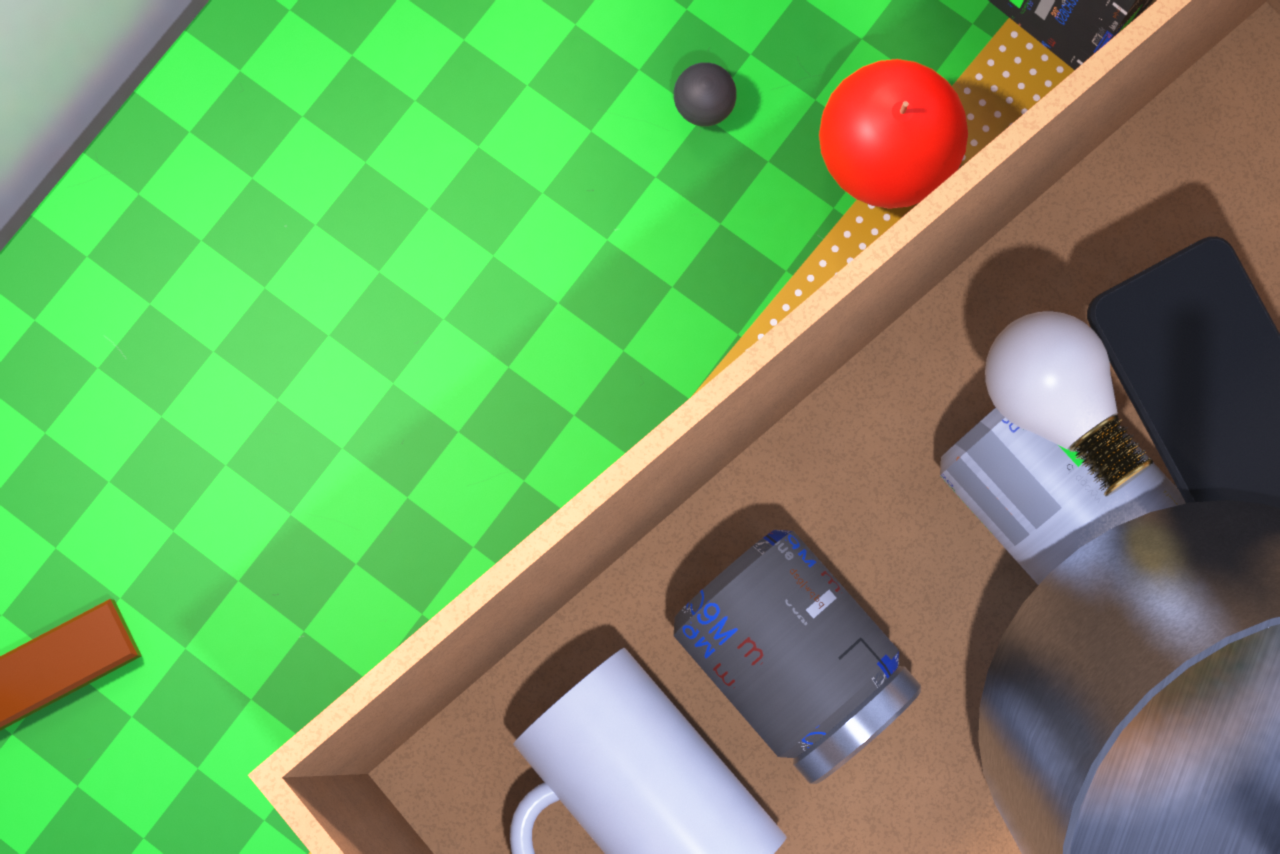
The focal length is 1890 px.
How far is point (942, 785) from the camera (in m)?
0.882
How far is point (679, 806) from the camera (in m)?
0.816
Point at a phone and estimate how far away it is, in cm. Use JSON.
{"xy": [1200, 370], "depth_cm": 82.7}
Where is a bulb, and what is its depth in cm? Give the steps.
Position in the image: (1063, 393)
Edge pixels: (1004, 329), (1144, 469)
Apparent span = sqrt((1144 - 1004)^2 + (469 - 329)^2) = 198 px
True span ≈ 8.3 cm
Distance = focal length * true span / apparent span = 1890 * 8.3 / 198 = 79.2 cm
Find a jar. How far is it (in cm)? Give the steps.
Position in the image: (796, 655)
Edge pixels: (723, 572), (870, 740)
Apparent span = sqrt((870 - 723)^2 + (740 - 572)^2) = 223 px
True span ≈ 9.6 cm
Distance = focal length * true span / apparent span = 1890 * 9.6 / 223 = 81.4 cm
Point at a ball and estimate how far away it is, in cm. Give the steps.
Position in the image: (705, 94)
Edge pixels: (682, 72), (727, 116)
Apparent span = sqrt((727 - 682)^2 + (116 - 72)^2) = 63 px
True span ≈ 3.0 cm
Distance = focal length * true span / apparent span = 1890 * 3.0 / 63 = 90.0 cm
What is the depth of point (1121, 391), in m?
0.915
